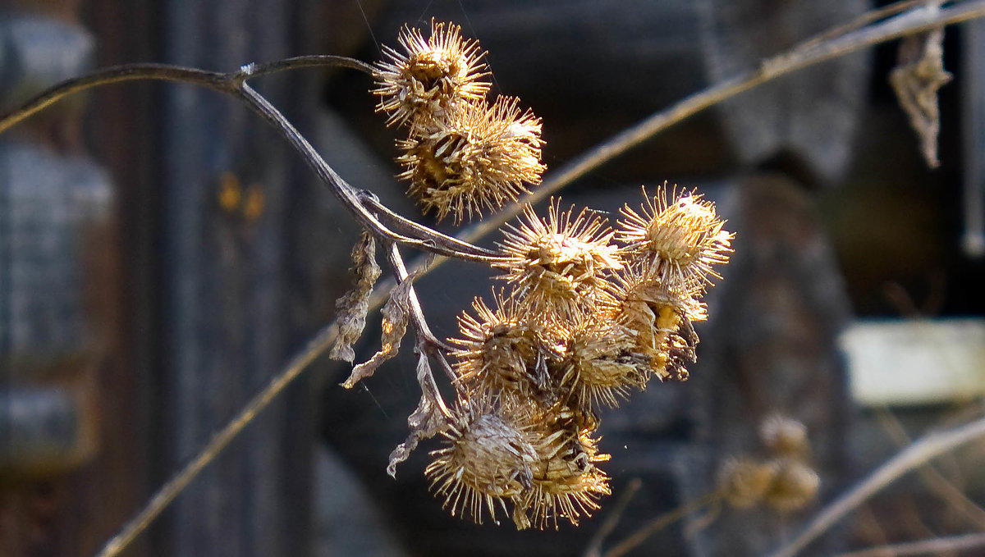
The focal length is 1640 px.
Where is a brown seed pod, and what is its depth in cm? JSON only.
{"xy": [473, 158], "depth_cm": 28.5}
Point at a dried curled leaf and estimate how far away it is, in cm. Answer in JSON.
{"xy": [355, 299], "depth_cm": 27.1}
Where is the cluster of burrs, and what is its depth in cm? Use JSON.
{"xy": [546, 299], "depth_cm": 28.3}
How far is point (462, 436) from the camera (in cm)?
27.7
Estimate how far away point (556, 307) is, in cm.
28.5
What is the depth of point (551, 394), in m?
0.282
